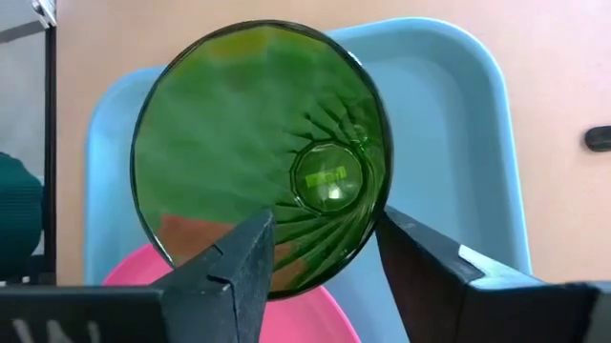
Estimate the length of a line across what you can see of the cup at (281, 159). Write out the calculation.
Actual span ≈ 9.3 cm
Endpoints: (140, 111), (387, 196)
Apparent span = √((387 − 140)² + (196 − 111)²) = 261 px
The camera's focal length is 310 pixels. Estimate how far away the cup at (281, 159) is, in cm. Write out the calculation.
Depth = focal length × actual span / apparent span = 310 × 9.3 / 261 = 11.0 cm
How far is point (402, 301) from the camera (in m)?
0.087
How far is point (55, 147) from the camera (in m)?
0.333
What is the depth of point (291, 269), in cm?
11.0
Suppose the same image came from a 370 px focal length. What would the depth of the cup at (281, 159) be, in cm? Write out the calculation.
Depth = focal length × actual span / apparent span = 370 × 9.3 / 261 = 13.2 cm
